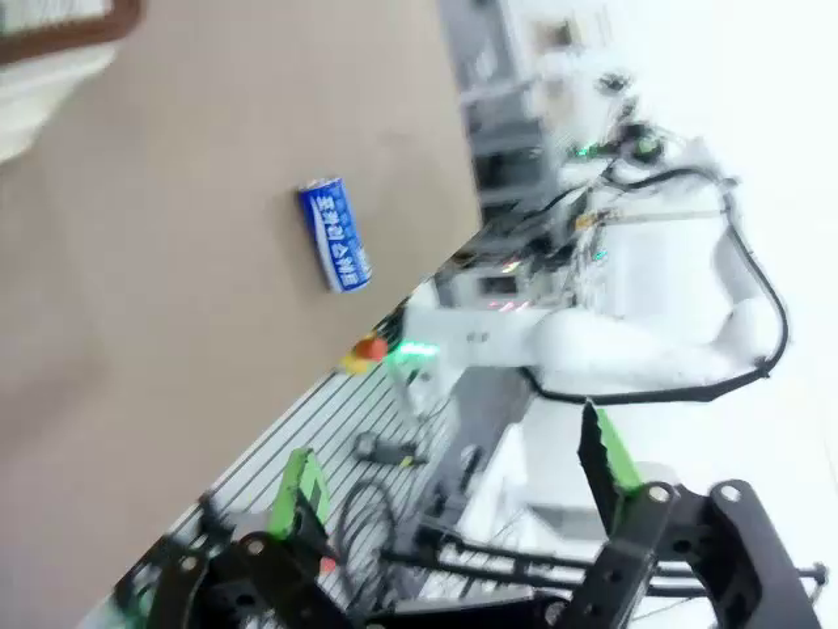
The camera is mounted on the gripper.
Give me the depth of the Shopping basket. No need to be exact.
146 millimetres

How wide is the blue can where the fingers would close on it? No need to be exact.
51 millimetres

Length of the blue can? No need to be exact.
133 millimetres

